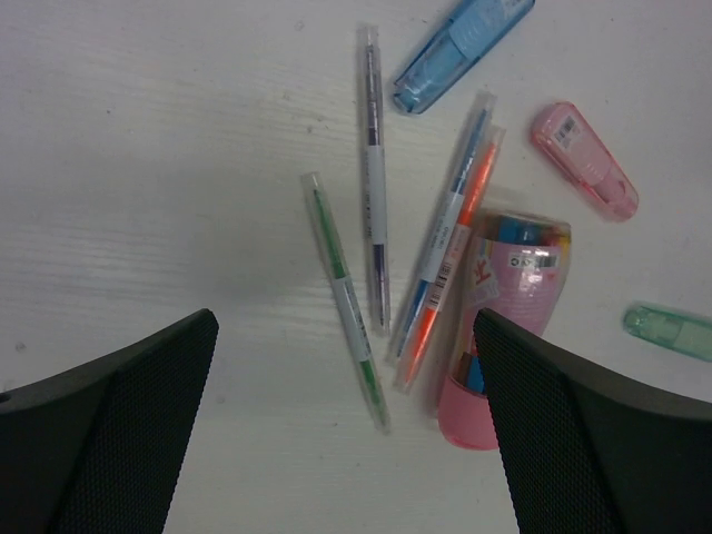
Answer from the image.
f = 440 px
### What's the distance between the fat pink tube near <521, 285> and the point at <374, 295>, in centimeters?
7 cm

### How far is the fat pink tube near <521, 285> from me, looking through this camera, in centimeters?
21 cm

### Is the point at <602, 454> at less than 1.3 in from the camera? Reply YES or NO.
NO

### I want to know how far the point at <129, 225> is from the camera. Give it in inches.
8 in

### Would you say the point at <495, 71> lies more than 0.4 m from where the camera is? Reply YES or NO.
NO

